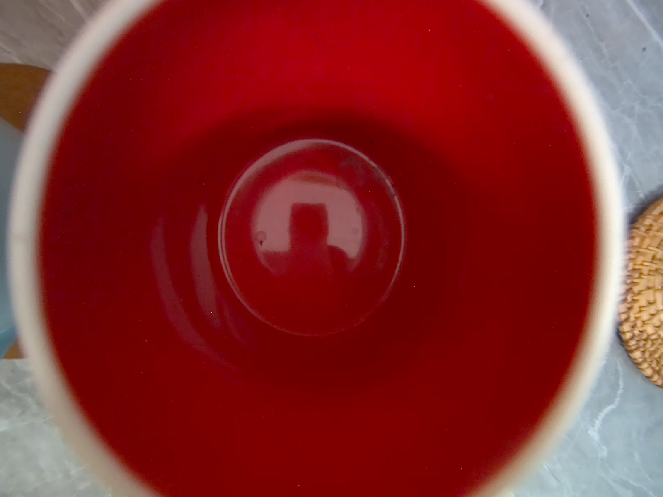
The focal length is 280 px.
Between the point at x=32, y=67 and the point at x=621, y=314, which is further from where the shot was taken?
point at x=621, y=314
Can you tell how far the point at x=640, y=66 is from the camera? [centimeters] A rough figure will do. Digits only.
16
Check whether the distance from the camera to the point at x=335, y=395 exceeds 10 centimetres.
No
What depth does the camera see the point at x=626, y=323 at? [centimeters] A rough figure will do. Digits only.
16
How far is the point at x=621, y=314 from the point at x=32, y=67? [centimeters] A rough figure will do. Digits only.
29
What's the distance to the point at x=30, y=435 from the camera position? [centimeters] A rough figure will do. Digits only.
12
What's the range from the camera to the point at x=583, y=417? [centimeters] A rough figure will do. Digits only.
16
